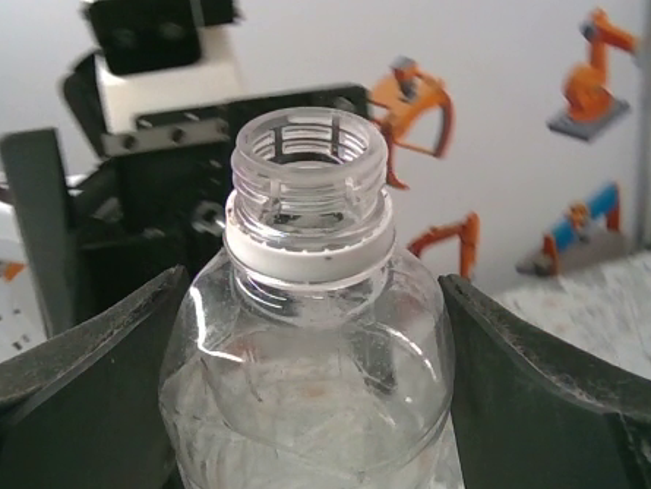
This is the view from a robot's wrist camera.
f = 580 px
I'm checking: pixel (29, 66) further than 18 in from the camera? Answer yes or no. yes
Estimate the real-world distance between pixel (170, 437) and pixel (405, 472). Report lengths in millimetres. around 49 mm
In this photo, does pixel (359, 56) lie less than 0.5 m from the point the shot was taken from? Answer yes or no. no
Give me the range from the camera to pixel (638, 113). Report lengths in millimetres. around 837 mm
